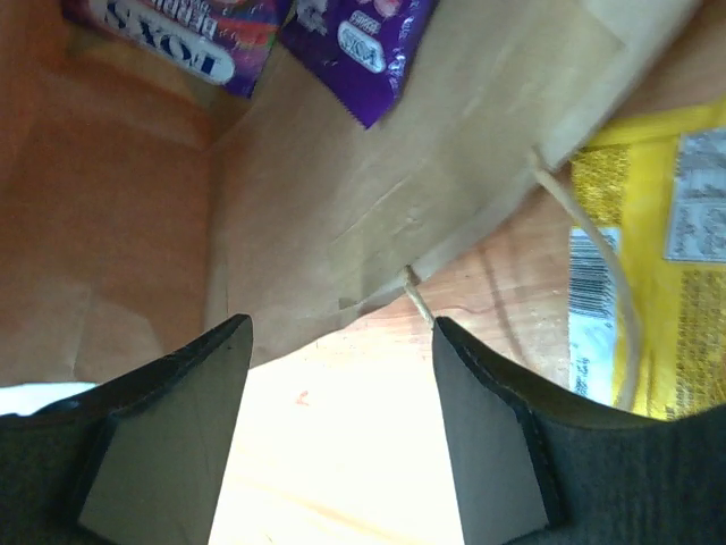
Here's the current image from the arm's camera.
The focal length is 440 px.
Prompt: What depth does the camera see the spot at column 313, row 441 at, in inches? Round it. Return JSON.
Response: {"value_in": 12}

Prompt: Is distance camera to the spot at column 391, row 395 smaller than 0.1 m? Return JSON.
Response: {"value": false}

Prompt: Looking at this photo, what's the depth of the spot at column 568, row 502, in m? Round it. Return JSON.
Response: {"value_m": 0.06}

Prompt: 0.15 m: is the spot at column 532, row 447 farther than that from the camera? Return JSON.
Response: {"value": false}

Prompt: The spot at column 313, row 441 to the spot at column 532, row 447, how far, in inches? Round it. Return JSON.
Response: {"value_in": 10}

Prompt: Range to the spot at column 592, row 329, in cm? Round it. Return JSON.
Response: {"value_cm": 15}

